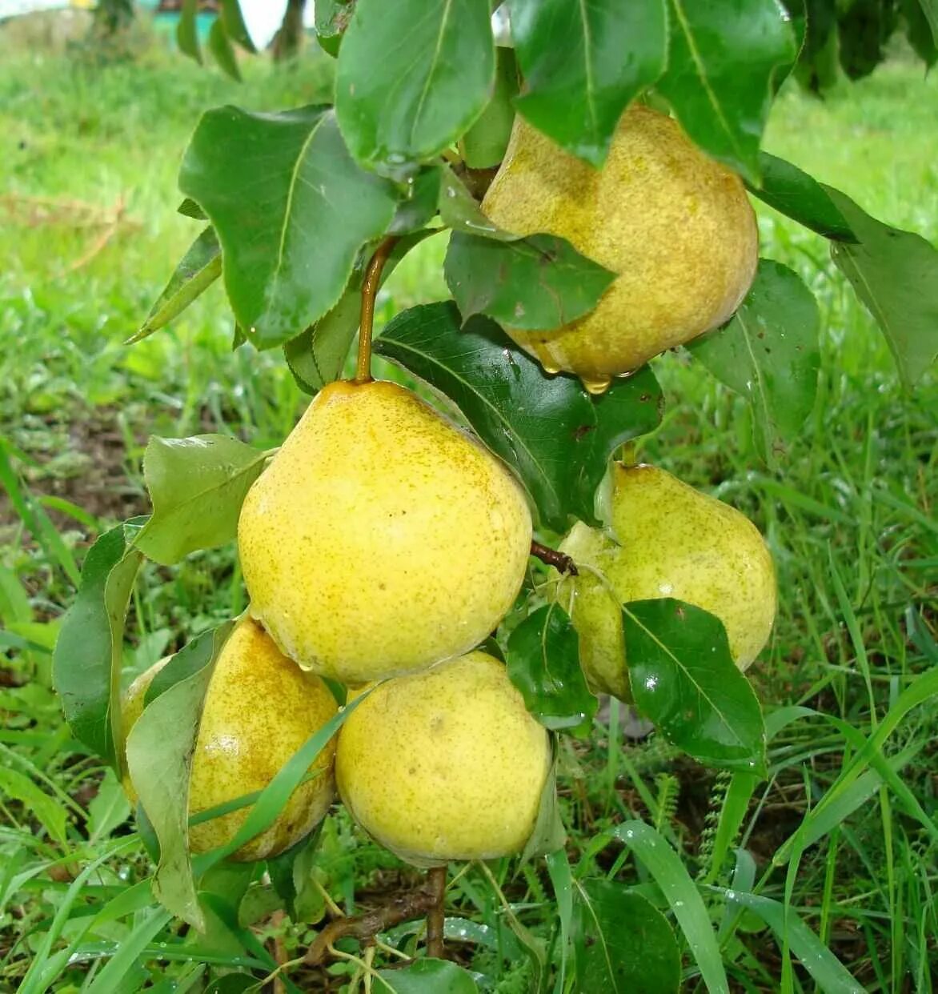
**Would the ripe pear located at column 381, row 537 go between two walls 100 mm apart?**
Yes.

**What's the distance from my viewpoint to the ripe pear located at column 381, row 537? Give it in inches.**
Close to 18.5 in.

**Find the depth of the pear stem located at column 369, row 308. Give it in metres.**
Looks like 0.518 m.

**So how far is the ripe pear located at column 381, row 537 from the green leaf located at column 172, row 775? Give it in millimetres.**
roughly 102 mm

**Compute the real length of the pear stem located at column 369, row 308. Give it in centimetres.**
Around 4.2 cm, longest side.

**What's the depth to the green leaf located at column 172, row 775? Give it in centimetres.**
I'd say 51.8 cm.

